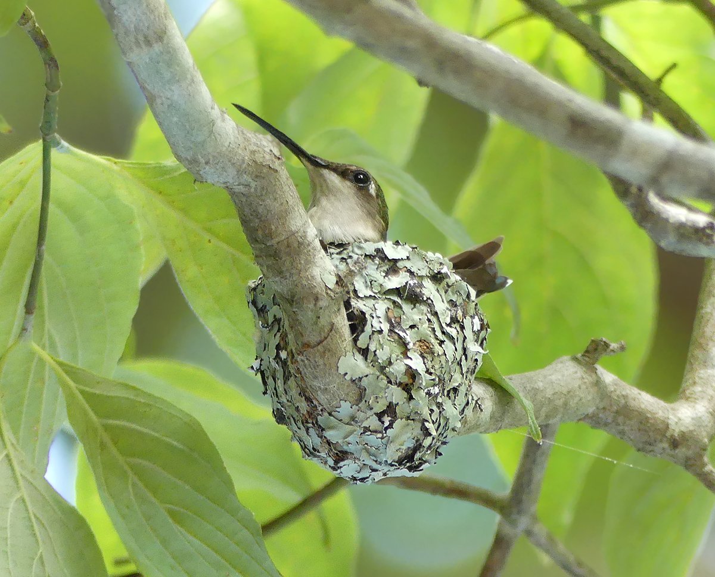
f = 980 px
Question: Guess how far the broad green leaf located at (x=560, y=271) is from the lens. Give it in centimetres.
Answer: 19.9

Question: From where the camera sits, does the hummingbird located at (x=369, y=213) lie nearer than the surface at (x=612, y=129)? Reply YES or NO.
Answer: NO.

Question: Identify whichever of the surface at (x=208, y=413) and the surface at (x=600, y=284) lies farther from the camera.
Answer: surface at (x=600, y=284)

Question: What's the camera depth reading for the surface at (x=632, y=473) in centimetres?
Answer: 18.6

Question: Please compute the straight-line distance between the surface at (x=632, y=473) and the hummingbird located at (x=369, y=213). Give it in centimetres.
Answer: 7.0

